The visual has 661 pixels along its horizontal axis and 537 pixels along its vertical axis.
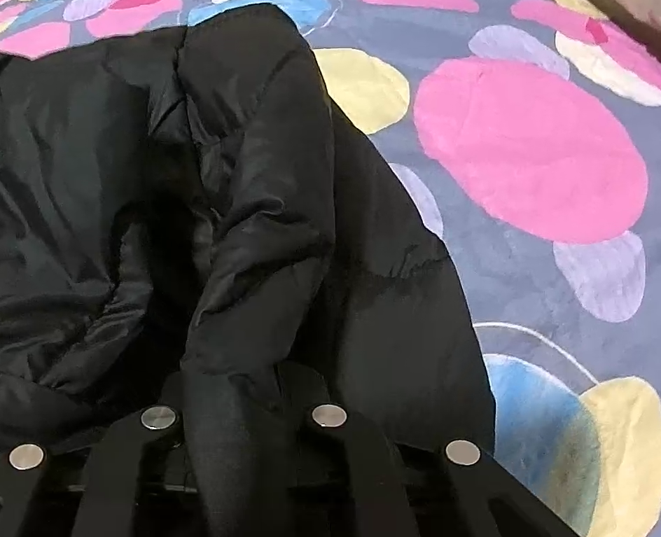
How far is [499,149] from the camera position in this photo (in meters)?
0.24

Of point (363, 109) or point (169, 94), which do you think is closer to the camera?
point (169, 94)

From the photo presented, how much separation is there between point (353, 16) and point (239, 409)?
0.38 metres

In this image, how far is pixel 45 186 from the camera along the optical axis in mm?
124

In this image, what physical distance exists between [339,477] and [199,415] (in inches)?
1.14

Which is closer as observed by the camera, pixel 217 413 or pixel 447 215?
pixel 217 413

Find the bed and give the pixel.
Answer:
[555,151]

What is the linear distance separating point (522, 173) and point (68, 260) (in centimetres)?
23.2

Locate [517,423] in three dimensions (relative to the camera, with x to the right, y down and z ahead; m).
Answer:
(0.079, 0.064, 0.158)

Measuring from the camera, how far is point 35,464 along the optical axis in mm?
56

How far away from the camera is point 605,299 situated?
188mm

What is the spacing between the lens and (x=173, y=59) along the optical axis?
0.14 metres

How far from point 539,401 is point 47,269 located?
198 mm

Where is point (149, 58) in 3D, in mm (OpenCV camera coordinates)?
(-68, -81, 141)

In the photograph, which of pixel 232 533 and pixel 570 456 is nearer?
pixel 232 533

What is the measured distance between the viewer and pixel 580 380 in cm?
16.7

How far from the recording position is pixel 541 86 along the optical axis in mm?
283

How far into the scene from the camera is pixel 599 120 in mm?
262
